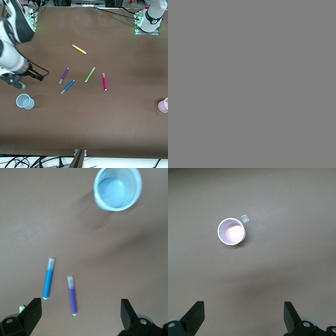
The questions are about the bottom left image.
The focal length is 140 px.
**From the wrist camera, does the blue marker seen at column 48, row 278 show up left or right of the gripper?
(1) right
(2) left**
2

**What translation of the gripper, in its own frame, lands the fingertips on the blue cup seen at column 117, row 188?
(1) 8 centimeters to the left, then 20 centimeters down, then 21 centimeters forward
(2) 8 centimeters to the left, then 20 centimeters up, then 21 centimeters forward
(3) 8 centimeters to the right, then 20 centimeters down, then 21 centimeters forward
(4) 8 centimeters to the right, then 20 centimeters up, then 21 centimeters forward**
4

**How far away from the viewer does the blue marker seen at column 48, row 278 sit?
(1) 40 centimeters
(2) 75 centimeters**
1

